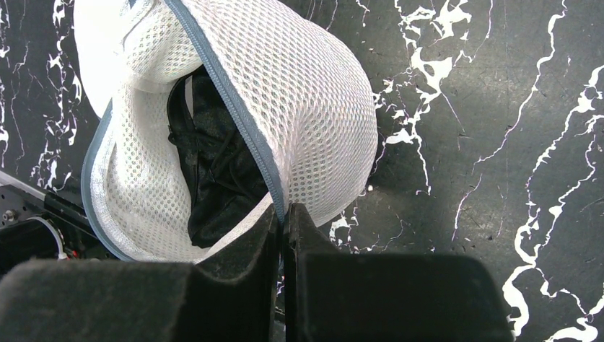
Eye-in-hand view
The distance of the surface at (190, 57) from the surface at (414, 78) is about 148 mm.
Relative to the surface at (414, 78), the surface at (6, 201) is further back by 176 mm.
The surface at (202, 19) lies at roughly 110 mm from the camera.
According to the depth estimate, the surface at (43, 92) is 341 mm from the camera.
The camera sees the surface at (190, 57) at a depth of 183 mm.
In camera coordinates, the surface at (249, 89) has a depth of 112 mm.
